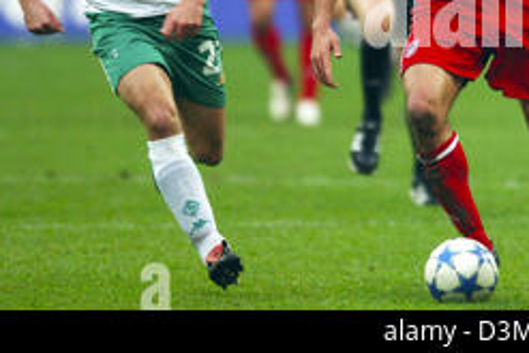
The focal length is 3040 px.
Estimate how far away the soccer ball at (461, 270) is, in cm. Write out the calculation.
Edges: (423, 271), (499, 271)
Physical size ~ 30.6 cm
Size in pixels = 499 - 423 = 76 px
Depth = focal length * physical size / size in pixels = 3040 * 30.6 / 76 = 1224.0 cm
